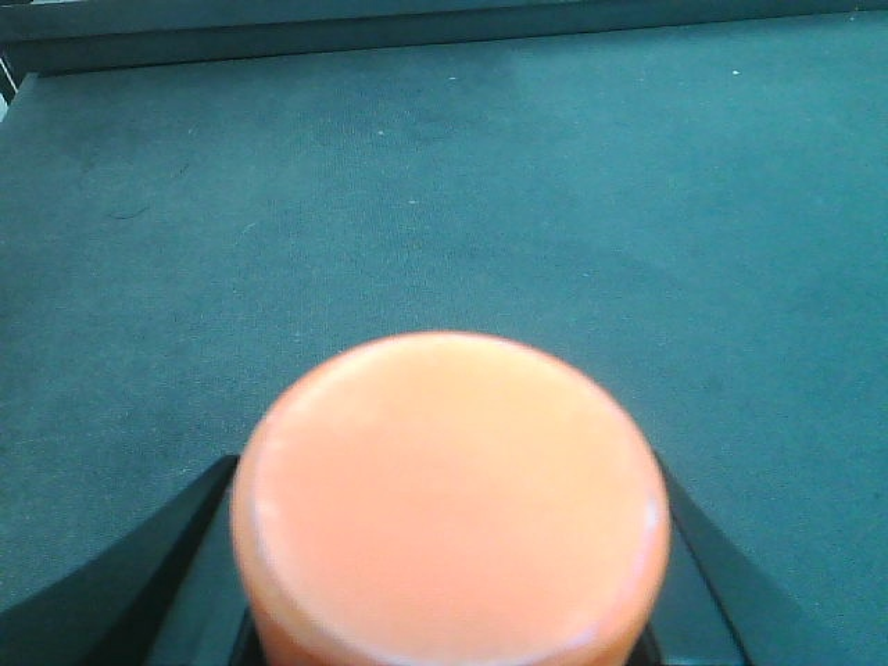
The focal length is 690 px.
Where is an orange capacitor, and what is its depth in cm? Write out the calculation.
Location: (451, 501)
Endpoints: (232, 498), (668, 498)
Apparent size = 668 - 232 = 436 px
True size ≈ 5.0 cm
Distance = focal length × true size / apparent size = 690 × 5.0 / 436 = 7.9 cm
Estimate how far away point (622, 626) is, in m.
0.067
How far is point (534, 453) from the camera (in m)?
0.084
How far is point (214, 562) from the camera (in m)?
0.092
